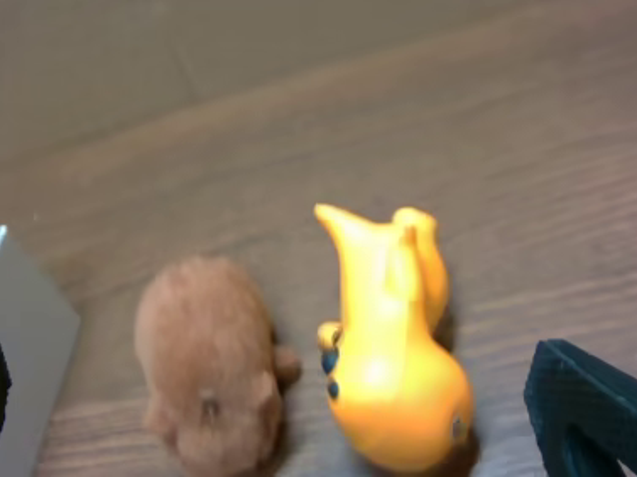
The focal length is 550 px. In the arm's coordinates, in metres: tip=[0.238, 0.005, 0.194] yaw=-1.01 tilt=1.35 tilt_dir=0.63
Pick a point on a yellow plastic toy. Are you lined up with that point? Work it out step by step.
Yellow plastic toy: pixel (401, 393)
Where the gripper would land if lowered straight down: below the image
Offset right in the image ≈ 0.019 m
Offset up in the image ≈ 0.074 m
Image right, in the arm's axes = (cos(yaw), sin(yaw)) = (cos(-1.01), sin(-1.01)) = (0.532, -0.847)
Image up, in the arm's axes = (-sin(yaw), cos(yaw)) = (0.847, 0.532)
Move = offset right × image right + offset up × image up = 0.019 × (0.532, -0.847) + 0.074 × (0.847, 0.532) = (0.073, 0.023) m
Target = tip + move = (0.238, 0.005) + (0.073, 0.023) = (0.311, 0.028) m
Distance to move = √(0.073² + 0.023²) = 0.077 m
Lined up (within 0.02 m)? 0.077 ≥ 0.02, so no
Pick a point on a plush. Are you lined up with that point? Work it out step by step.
Plush: pixel (217, 366)
Where the gripper would land if lowered straight down: below the image
Offset right in the image ≈ -0.063 m
Offset up in the image ≈ 0.097 m
Image right, in the arm's axes = (cos(yaw), sin(yaw)) = (cos(-1.01), sin(-1.01)) = (0.532, -0.847)
Image up, in the arm's axes = (-sin(yaw), cos(yaw)) = (0.847, 0.532)
Move = offset right × image right + offset up × image up = -0.063 × (0.532, -0.847) + 0.097 × (0.847, 0.532) = (0.049, 0.105) m
Target = tip + move = (0.238, 0.005) + (0.049, 0.105) = (0.287, 0.110) m
Distance to move = √(0.049² + 0.105²) = 0.116 m
Lined up (within 0.02 m)? 0.116 ≥ 0.02, so no
